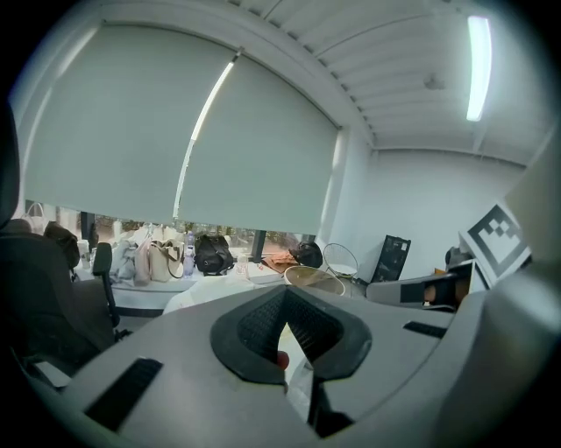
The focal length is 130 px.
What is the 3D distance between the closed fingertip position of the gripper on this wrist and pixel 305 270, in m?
1.534

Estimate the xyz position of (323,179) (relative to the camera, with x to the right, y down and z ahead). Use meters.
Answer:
(0.560, -0.605, 1.739)

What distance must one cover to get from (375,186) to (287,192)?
74.55 inches

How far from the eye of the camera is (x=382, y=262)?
1.686 m

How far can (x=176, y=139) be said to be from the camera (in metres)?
0.712

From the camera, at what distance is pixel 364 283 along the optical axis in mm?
2144

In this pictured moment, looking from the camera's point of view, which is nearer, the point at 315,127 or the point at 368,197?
the point at 315,127

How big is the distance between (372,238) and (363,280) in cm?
82.0

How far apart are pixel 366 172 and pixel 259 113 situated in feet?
7.011

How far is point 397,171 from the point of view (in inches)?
72.68

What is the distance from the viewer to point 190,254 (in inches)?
34.18

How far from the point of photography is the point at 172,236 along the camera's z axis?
42.49 inches

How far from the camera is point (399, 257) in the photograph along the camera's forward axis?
1.507 metres

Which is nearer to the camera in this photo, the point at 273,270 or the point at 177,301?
the point at 177,301

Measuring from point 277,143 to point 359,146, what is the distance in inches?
61.60

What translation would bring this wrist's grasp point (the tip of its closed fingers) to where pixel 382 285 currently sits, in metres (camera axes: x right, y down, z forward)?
(0.109, 0.020, 0.015)

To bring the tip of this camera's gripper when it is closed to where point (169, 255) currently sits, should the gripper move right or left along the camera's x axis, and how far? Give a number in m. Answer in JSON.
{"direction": "left", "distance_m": 0.813}

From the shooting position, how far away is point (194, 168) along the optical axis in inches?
33.44

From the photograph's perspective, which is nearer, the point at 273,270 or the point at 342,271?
the point at 273,270

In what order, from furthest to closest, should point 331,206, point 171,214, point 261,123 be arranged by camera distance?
point 331,206
point 261,123
point 171,214

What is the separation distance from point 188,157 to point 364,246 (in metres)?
2.833

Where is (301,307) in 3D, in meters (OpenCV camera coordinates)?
(0.014, 0.062, 0.087)

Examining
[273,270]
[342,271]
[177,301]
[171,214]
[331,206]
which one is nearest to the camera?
[177,301]

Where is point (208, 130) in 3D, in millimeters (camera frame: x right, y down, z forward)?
(-581, -727, 830)

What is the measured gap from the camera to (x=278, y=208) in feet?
4.584

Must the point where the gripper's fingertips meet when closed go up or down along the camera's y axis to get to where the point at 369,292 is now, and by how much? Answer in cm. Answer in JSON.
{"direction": "down", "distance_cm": 3.4}

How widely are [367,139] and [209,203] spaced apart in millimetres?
2626
